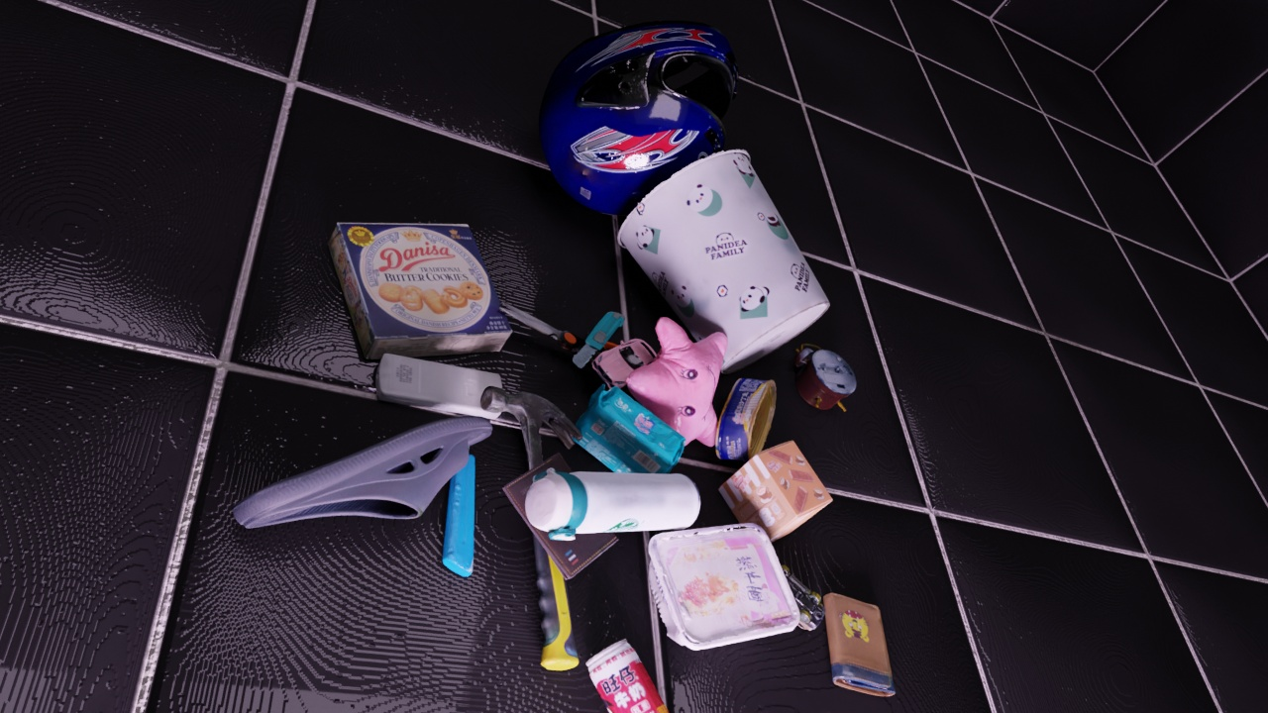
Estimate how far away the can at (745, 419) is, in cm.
123.6
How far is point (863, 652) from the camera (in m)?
1.115
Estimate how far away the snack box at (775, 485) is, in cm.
117.1
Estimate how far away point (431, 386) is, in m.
1.058
